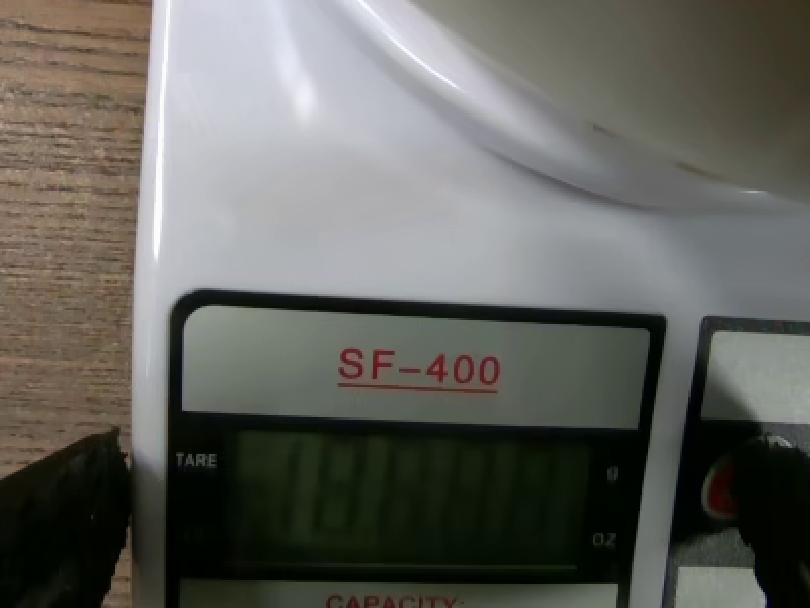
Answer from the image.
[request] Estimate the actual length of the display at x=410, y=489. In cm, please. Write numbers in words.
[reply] Five centimetres.
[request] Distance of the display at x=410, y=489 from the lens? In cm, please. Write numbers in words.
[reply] Nine centimetres.
